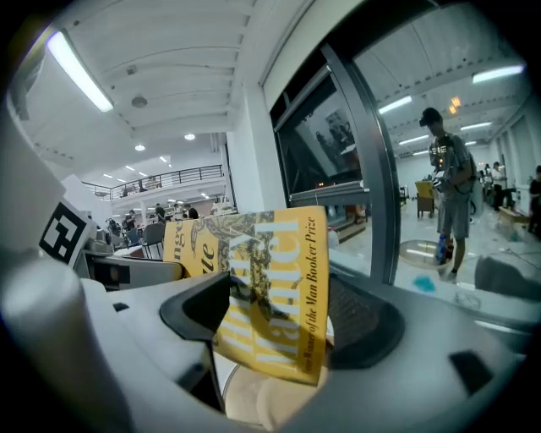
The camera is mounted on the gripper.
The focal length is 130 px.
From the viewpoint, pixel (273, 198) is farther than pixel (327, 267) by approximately 1.21m.
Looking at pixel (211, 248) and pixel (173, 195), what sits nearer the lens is pixel (211, 248).
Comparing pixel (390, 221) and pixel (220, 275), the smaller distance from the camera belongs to pixel (220, 275).
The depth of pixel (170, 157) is 5.13m.
